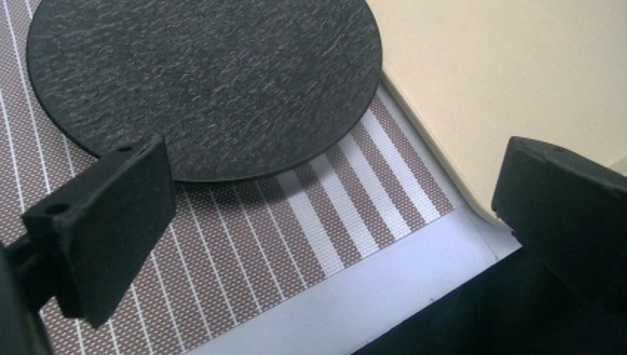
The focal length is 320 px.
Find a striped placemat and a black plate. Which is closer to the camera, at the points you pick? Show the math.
Striped placemat: pixel (266, 234), depth ≈ 17.3 cm
Black plate: pixel (243, 77), depth ≈ 19.9 cm
Comparison: 17.3 < 19.9
Closer to the camera: striped placemat
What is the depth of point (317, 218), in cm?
18.1
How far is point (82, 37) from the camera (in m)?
0.19
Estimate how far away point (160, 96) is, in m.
0.19
